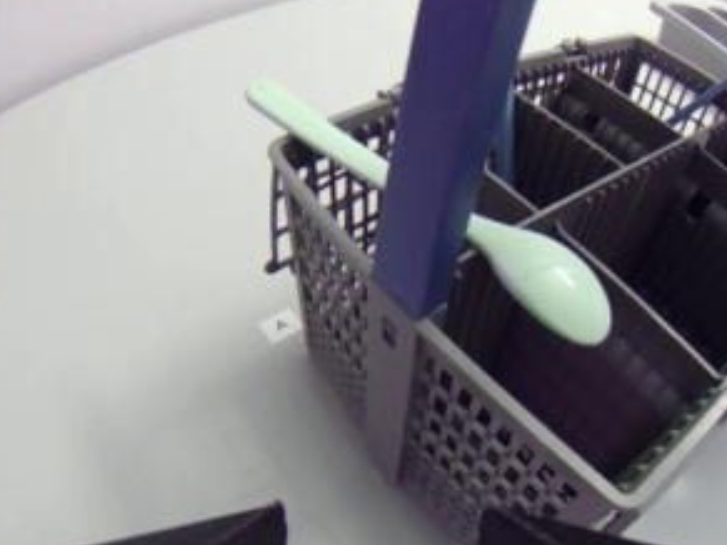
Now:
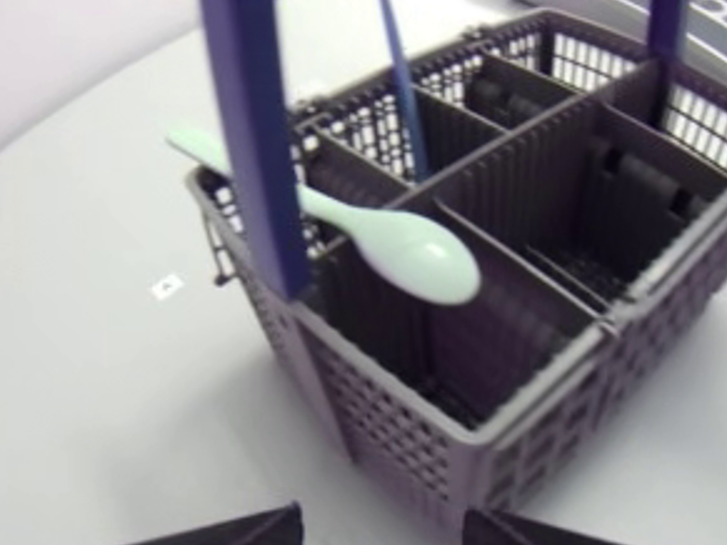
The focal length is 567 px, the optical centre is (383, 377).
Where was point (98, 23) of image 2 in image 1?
out of view
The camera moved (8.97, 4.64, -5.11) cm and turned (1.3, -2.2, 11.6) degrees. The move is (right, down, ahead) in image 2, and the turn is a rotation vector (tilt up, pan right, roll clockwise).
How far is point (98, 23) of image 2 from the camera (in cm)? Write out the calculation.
Match in image 1: out of view, so can't triangulate
Depth ≈ 48.5 cm
